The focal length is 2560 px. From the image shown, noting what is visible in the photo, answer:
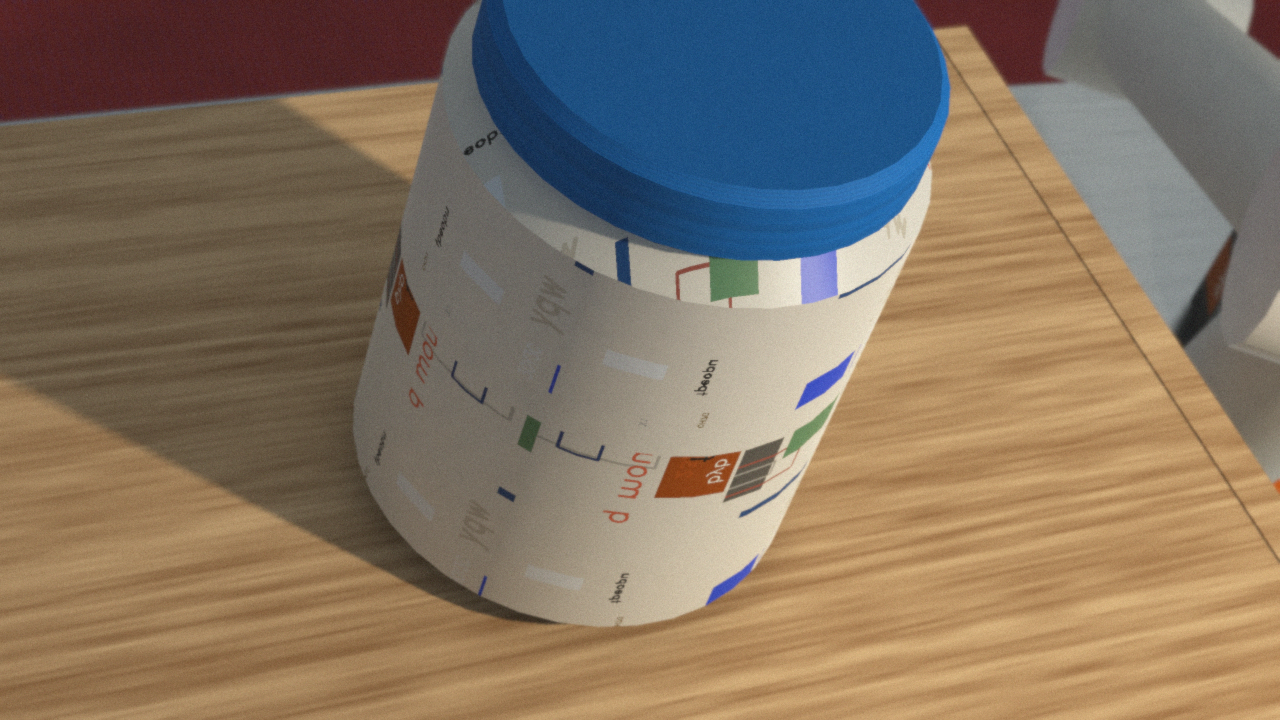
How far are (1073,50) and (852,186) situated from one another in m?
0.771

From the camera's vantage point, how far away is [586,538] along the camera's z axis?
0.422 metres

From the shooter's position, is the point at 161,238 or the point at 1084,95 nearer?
the point at 161,238

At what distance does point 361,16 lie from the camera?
220.1 cm

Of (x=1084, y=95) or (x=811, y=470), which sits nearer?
(x=811, y=470)

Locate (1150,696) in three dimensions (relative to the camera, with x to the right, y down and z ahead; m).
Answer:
(0.094, 0.062, 0.470)

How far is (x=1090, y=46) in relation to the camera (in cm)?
112.1

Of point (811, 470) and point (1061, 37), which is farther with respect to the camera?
point (1061, 37)

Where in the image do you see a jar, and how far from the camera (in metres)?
(639, 287), 0.379 metres

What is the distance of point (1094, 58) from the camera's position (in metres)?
1.124

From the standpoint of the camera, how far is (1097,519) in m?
0.496

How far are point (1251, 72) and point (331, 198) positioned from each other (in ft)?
1.563

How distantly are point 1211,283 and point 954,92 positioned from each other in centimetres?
68.2

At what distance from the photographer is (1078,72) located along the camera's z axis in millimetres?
1135

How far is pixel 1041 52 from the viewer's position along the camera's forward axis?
2.410 m

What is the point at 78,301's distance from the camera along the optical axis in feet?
1.534

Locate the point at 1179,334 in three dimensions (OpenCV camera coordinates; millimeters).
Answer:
(259, -12, 1230)

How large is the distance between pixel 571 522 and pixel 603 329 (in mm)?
45
